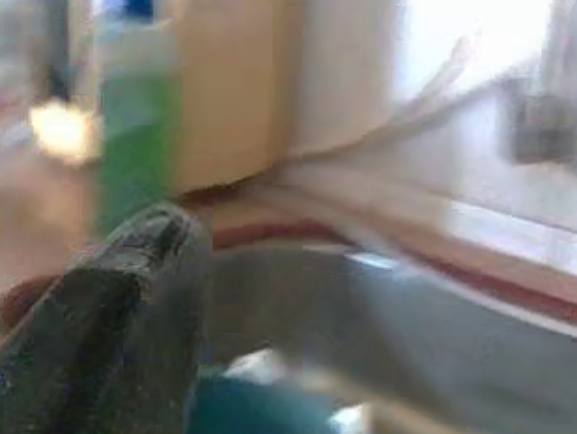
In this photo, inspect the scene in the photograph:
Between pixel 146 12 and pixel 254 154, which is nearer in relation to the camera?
pixel 146 12

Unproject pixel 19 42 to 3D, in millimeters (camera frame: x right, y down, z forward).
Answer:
(-293, -193, 856)

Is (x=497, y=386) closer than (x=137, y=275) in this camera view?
No

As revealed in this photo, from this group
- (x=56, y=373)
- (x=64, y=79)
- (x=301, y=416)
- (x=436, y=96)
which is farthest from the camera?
(x=64, y=79)

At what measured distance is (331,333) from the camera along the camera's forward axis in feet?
2.27

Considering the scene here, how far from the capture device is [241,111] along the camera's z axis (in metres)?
0.73

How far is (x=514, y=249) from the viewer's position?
2.177 feet

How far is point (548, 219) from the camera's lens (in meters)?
0.64

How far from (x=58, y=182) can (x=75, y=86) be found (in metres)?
0.10

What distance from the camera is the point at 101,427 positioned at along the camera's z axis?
0.07 meters

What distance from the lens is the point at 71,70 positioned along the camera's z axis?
0.76 metres

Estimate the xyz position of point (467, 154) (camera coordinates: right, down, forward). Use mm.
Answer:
(165, -58, 679)

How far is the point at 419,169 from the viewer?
717mm

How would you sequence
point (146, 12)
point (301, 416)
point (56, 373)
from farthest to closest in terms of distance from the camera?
point (146, 12), point (301, 416), point (56, 373)

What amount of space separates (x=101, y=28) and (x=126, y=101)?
5.9 centimetres

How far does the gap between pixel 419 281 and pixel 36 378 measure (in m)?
0.58

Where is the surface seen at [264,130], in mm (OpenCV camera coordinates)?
(-23, -88, 765)

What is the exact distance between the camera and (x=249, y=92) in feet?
2.40

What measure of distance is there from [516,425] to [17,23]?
2.170 ft

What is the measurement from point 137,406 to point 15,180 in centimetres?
74.5

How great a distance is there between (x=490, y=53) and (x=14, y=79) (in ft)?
1.73

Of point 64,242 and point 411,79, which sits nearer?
point 64,242

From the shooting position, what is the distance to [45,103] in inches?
31.84
